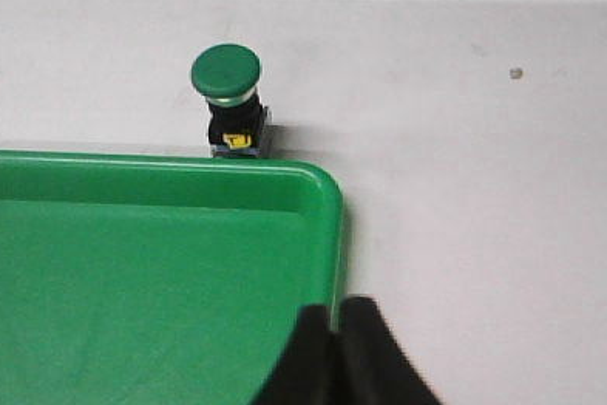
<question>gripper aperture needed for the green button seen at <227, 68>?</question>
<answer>Around 0.04 m</answer>
